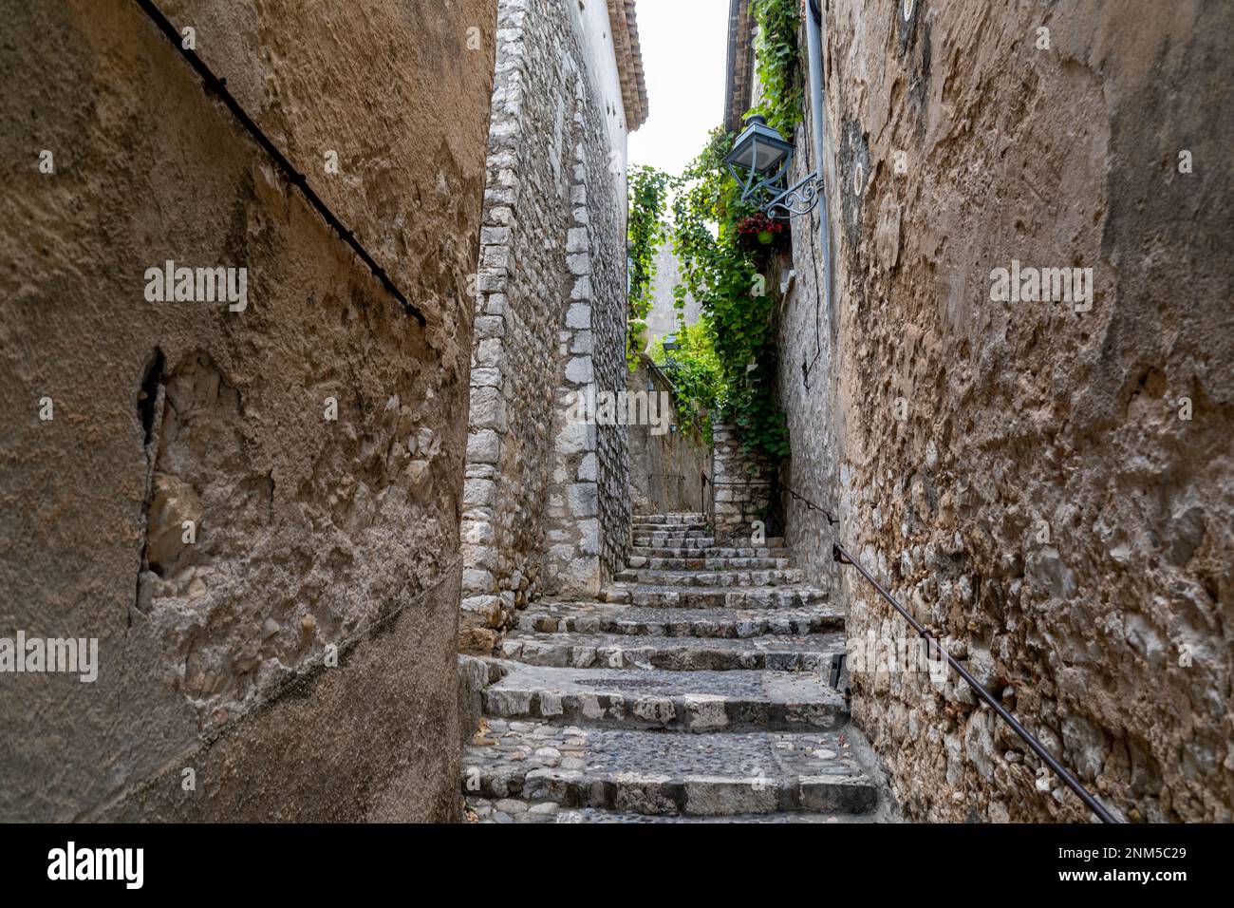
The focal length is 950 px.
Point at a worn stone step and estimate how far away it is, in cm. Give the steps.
Location: (665, 769)
Edges: (465, 763), (872, 785)
Size in pixels = sqrt((872 - 465)^2 + (785 - 763)^2) = 408 px
Actual size: about 171.3 cm
Depth = focal length * actual size / size in pixels = 950 * 171.3 / 408 = 398.9 cm
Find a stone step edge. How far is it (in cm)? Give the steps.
Location: (677, 792)
Edges: (461, 785), (876, 800)
Size in pixels = sqrt((876 - 461)^2 + (800 - 785)^2) = 415 px
Actual size: about 165.6 cm
Depth = focal length * actual size / size in pixels = 950 * 165.6 / 415 = 379.1 cm
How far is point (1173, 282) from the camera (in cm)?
200.4
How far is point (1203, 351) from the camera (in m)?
1.94
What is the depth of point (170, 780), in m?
1.88
